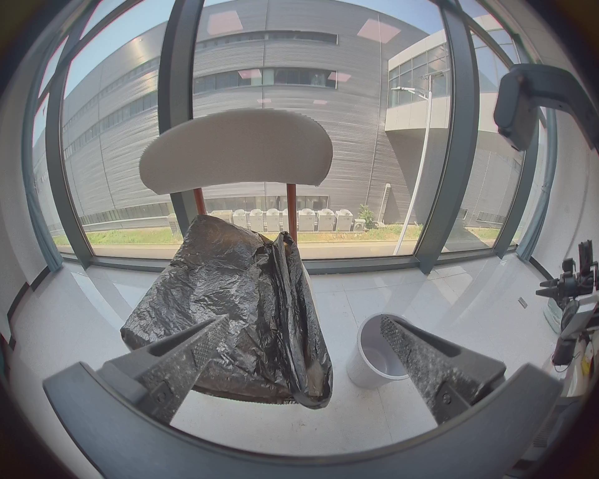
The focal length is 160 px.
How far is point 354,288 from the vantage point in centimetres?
89.5

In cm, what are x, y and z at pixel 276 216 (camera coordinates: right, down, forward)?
(-12.4, -12.5, 87.2)

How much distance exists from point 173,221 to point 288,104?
2.909 ft

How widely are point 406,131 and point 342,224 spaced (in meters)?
0.628

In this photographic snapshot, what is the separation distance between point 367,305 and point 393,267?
0.390m

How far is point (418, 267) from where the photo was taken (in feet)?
3.408

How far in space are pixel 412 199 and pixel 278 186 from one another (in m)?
0.802

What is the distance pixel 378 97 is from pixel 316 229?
77.0cm

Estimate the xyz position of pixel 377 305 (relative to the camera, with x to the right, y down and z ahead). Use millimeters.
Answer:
(422, 353, 785)

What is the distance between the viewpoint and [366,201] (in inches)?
33.94

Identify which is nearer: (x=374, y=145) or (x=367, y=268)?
(x=374, y=145)

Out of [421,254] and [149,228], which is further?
[421,254]

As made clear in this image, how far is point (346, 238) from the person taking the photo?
985 millimetres

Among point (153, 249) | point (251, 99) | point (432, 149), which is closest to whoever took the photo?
point (251, 99)

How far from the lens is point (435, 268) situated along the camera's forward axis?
1035 millimetres

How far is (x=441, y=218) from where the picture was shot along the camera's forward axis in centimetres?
81.8

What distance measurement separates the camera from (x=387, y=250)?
41.34 inches

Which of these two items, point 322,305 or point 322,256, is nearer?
point 322,305

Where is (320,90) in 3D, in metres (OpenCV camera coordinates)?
(0.094, -0.657, 0.554)

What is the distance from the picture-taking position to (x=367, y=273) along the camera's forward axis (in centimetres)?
100.5

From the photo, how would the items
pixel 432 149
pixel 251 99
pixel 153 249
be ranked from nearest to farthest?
pixel 251 99
pixel 432 149
pixel 153 249

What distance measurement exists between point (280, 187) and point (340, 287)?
63.8 cm

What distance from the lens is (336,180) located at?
792 millimetres
